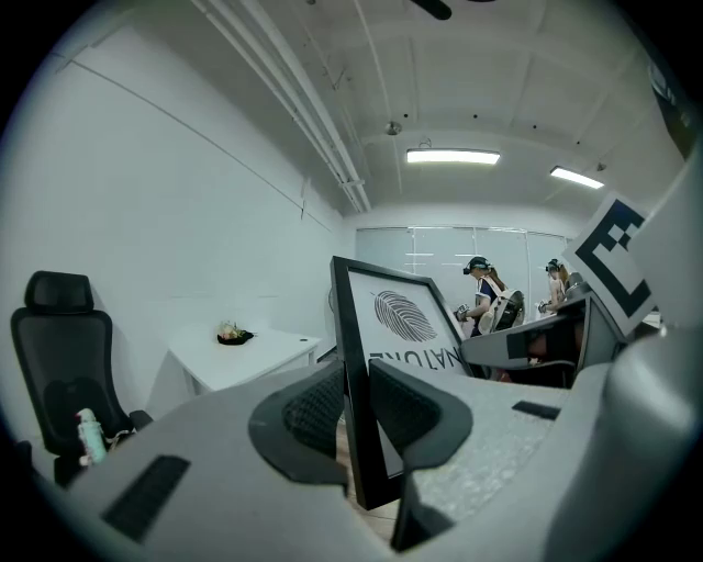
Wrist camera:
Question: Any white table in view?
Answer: yes

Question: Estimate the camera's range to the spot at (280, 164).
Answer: 1.51 metres

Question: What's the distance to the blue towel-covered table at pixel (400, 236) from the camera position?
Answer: I'd need a view that shows the blue towel-covered table, and this one doesn't.

